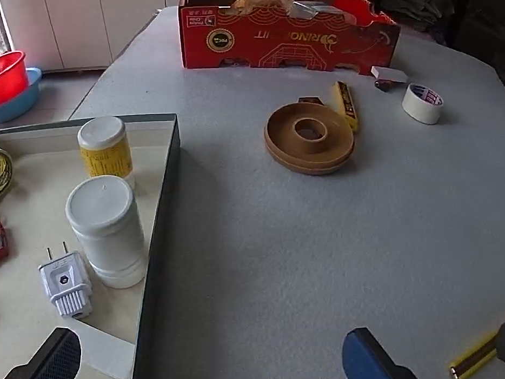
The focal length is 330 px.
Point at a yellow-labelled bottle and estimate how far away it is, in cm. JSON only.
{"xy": [104, 149], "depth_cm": 21.1}
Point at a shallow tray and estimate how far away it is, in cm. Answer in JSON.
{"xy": [160, 217], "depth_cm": 21.8}
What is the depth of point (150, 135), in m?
0.29
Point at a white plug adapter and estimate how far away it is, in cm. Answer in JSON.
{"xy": [65, 284], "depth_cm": 19.9}
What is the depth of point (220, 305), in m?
0.21
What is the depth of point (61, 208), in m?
0.26
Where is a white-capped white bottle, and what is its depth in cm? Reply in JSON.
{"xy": [106, 230], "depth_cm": 16.4}
